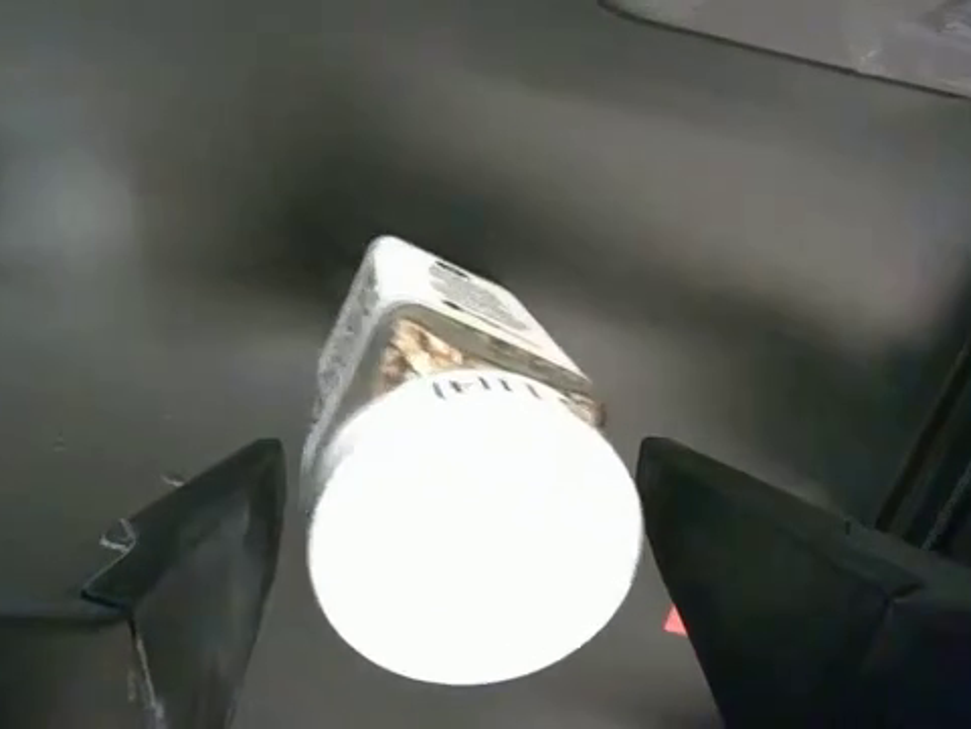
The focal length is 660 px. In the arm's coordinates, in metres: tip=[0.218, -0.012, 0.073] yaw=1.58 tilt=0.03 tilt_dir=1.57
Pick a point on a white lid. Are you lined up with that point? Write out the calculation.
White lid: pixel (480, 517)
Where the gripper would land: (482, 473)
Gap right in the picture: about -0.003 m
Gap up in the picture: about 0.004 m
Picture right, in the arm's axes = (cos(yaw), sin(yaw)) = (cos(1.58), sin(1.58)) = (-0.009, 1.000)
Picture up, in the arm's axes = (-sin(yaw), cos(yaw)) = (-1.000, -0.009)
Move = gap right * picture right + gap up * picture up = -0.003 * (-0.009, 1.000) + 0.004 * (-1.000, -0.009) = (-0.004, -0.003) m
Target = tip + move = (0.218, -0.012) + (-0.004, -0.003) = (0.214, -0.015) m
Distance to move = sqrt((-0.004)^2 + (-0.003)^2) = 0.005 m
Lined up (within 0.02 m)? 0.005 < 0.02, so yes
